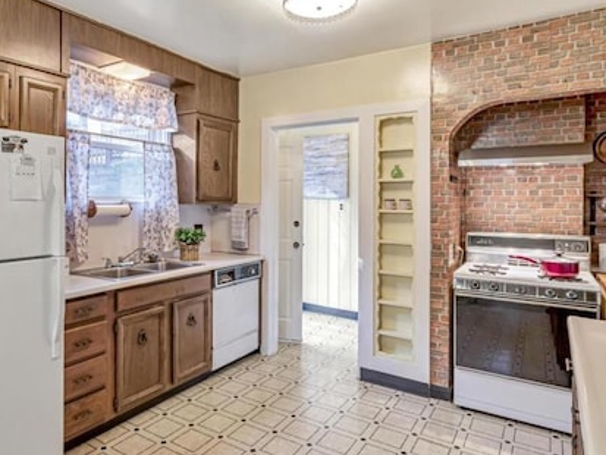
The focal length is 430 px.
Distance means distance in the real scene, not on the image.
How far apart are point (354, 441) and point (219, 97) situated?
113 inches

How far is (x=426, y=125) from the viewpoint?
3.24 m

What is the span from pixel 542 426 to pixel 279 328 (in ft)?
7.61

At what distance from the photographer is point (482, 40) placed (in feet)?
10.0

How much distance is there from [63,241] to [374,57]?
2.62 m

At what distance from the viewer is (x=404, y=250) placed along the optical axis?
353 cm

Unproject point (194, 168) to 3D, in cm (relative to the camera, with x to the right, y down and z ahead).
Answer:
(-94, -51, 357)

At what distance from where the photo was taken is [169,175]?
350 cm

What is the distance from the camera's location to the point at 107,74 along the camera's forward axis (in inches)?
118

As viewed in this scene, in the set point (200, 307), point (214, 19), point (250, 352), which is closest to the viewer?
point (214, 19)

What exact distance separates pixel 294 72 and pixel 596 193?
2515 millimetres

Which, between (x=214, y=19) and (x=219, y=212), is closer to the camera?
(x=214, y=19)

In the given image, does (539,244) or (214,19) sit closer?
(214,19)

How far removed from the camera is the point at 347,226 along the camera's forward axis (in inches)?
204

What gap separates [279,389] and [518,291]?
1800 mm

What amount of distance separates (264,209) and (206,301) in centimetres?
104

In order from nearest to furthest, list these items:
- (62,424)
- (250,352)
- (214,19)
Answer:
(62,424) → (214,19) → (250,352)

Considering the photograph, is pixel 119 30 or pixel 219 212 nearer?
pixel 119 30

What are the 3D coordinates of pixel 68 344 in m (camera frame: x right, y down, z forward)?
(-1.31, 0.65, 2.29)

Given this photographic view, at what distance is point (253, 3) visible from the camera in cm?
242

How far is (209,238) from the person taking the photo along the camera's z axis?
13.9 feet

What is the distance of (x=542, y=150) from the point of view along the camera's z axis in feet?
10.9

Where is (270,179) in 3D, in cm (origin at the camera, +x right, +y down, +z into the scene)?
(-31, -44, 394)
